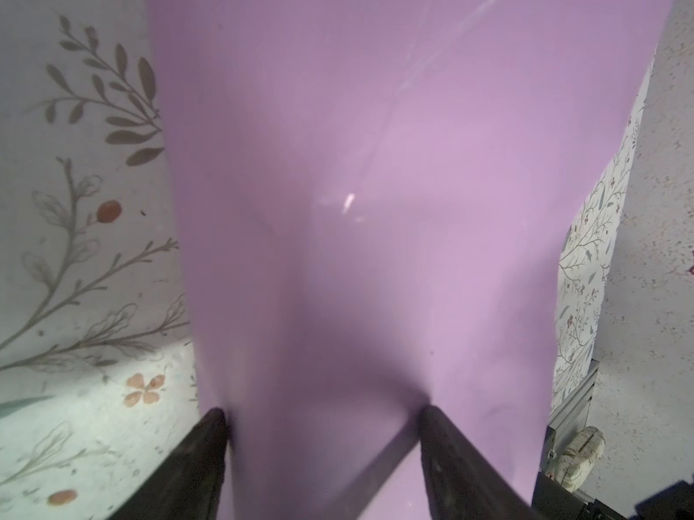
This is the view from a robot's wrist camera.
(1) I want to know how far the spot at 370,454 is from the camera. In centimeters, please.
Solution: 8.3
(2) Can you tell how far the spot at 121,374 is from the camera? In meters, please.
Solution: 0.104
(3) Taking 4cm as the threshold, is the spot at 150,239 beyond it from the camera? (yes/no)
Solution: Yes.
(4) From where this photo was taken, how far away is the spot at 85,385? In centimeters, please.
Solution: 9.7
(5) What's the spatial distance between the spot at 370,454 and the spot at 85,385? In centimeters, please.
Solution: 10.1
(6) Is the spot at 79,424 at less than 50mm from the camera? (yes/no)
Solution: No.
